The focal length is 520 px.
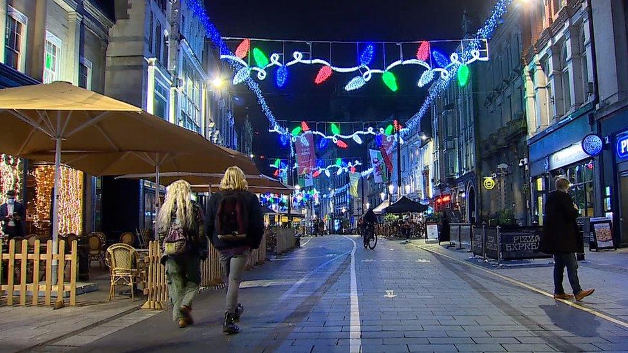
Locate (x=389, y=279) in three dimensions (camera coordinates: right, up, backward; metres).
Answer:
(1.62, -2.21, -11.24)

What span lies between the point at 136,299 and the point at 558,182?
23.5ft

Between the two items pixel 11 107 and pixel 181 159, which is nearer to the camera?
pixel 11 107

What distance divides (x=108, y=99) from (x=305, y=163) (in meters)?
26.0

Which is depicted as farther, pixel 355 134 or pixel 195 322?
pixel 355 134

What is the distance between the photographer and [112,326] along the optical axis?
6734 mm

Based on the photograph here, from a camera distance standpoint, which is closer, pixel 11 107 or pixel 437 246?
pixel 11 107

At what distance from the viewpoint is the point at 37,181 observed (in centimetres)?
1508

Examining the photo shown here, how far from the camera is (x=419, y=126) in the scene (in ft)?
185

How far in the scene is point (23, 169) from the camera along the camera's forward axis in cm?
1399

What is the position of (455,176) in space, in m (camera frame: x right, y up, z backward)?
(11.93, 0.00, -44.31)

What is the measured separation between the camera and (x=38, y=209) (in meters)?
15.2

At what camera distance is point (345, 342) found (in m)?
5.57

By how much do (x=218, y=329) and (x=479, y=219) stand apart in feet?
103

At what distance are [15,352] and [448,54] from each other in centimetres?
1794

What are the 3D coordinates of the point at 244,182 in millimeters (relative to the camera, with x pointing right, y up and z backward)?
(-852, -79, -6406)

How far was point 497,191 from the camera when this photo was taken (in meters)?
34.2

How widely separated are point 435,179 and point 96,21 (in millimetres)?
38506

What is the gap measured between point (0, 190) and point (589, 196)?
2091 centimetres

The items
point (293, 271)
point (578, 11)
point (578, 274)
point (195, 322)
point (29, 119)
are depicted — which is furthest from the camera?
point (578, 11)

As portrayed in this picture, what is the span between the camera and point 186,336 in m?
5.99

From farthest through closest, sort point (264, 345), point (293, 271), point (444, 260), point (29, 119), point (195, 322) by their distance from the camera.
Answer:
point (444, 260), point (293, 271), point (29, 119), point (195, 322), point (264, 345)

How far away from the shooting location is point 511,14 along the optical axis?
100ft
